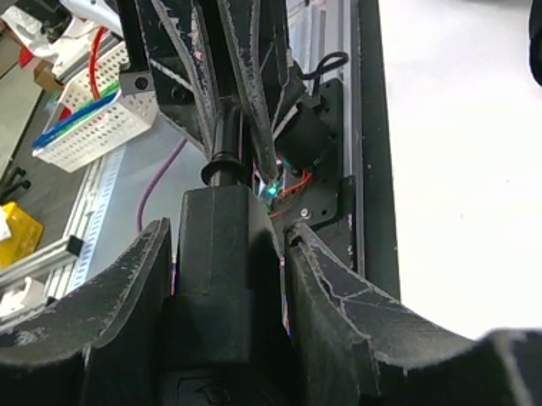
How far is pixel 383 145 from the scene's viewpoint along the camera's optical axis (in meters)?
0.566

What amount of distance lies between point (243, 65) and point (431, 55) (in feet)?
1.479

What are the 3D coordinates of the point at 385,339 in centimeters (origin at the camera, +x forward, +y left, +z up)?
(7.5, -1.5, -1.8)

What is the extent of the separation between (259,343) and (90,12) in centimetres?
49.9

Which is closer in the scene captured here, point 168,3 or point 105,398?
point 105,398

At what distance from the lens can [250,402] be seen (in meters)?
0.114

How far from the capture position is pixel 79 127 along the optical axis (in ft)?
3.095

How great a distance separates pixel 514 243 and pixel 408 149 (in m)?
0.150

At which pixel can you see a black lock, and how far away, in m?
(226,252), 0.126 m

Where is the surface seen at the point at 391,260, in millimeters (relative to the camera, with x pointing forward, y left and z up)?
(489, -102, -49)

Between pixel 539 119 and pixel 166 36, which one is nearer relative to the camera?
pixel 166 36

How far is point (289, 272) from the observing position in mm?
131

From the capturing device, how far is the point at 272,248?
0.142 m

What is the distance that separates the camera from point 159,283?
118mm

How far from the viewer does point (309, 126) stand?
1.872 ft

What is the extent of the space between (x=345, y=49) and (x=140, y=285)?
0.631 metres

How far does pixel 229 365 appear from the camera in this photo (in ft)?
0.354

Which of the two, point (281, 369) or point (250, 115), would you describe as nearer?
point (281, 369)
